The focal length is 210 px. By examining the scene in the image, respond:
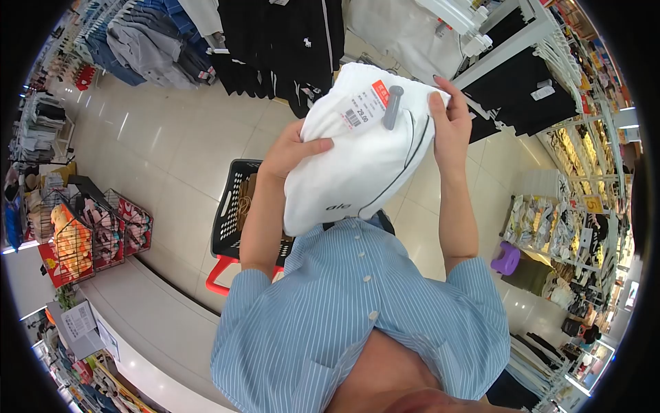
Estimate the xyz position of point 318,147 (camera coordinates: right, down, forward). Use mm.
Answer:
(-11, -80, 284)

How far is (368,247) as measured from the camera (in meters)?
0.388

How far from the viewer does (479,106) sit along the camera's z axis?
21.07 inches

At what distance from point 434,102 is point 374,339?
0.974 ft

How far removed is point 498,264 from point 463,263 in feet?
6.360

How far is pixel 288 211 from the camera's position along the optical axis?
1.187 ft

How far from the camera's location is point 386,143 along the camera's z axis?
269 millimetres

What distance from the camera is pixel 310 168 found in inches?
11.91

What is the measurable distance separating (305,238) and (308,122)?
1.147 ft

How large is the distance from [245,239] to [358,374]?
297mm

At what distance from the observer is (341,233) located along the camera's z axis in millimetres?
493

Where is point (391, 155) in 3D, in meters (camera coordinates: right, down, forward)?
(0.091, -0.070, 0.279)

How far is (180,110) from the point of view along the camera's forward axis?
1.280 m

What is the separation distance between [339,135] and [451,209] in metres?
0.225

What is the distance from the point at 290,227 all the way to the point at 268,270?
3.95 inches

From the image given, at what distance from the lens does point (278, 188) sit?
0.336 m

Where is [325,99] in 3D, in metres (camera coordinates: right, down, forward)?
(-0.001, -0.137, 0.249)

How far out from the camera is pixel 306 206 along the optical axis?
13.92 inches
